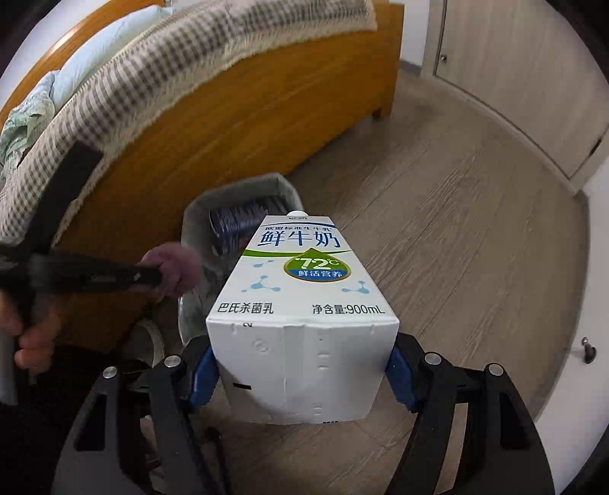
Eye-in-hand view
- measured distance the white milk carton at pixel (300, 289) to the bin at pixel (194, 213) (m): 0.384
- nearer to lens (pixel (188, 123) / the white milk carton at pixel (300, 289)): white milk carton at pixel (300, 289)
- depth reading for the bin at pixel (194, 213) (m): 0.410
